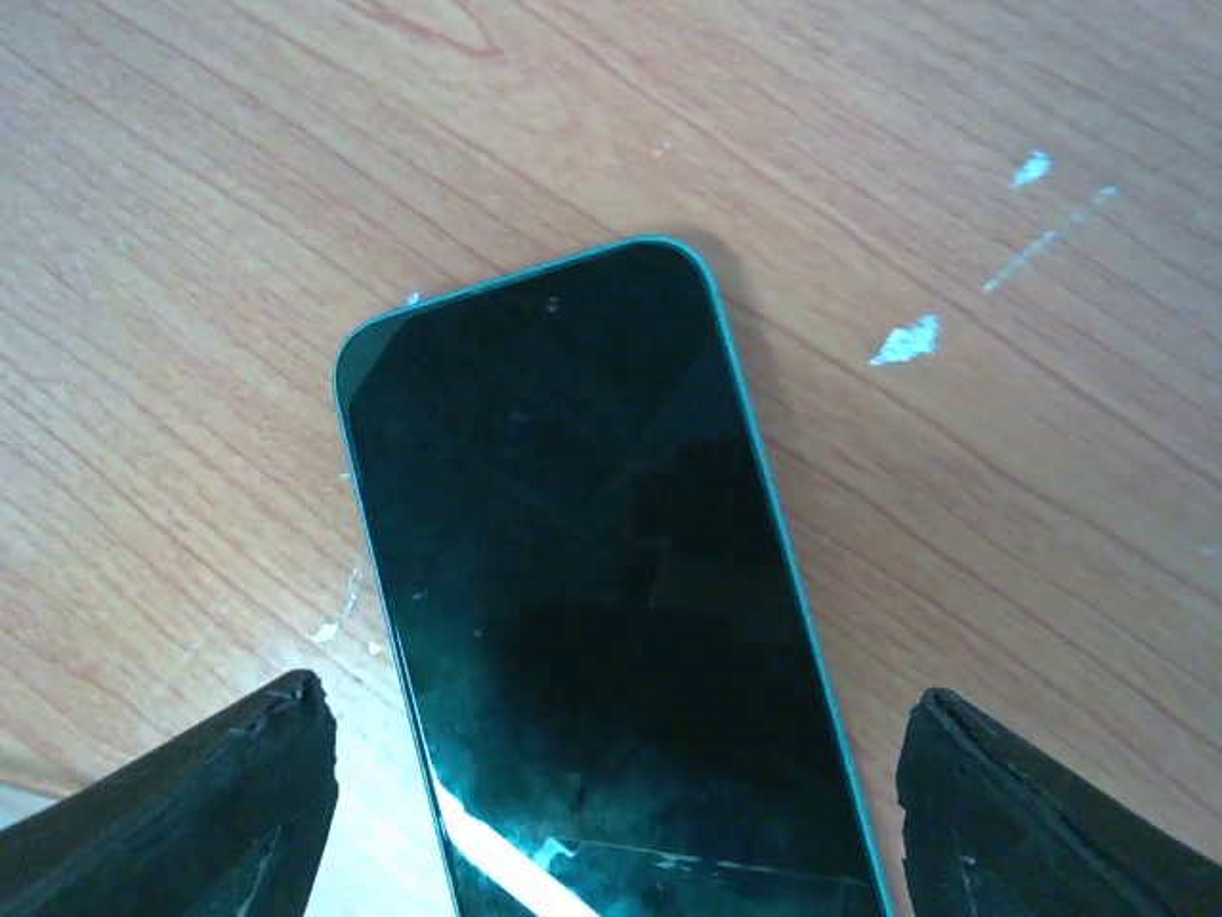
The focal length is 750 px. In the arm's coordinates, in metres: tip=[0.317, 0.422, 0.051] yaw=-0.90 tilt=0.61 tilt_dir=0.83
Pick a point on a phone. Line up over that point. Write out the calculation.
Phone: pixel (634, 749)
Where the gripper would land: (642, 671)
Offset right in the image ≈ -0.001 m
Offset up in the image ≈ -0.013 m
Image right, in the arm's axes = (cos(yaw), sin(yaw)) = (cos(-0.90), sin(-0.90)) = (0.622, -0.783)
Image up, in the arm's axes = (-sin(yaw), cos(yaw)) = (0.783, 0.622)
Move = offset right · image right + offset up · image up = -0.001 · (0.622, -0.783) + (-0.013) · (0.783, 0.622) = (-0.011, -0.007) m
Goal = tip + move = (0.317, 0.422) + (-0.011, -0.007) = (0.306, 0.415) m
Distance to move = √((-0.011)² + (-0.007)²) = 0.013 m
Lined up to begin with (within 0.02 m)? 0.013 < 0.02, so yes
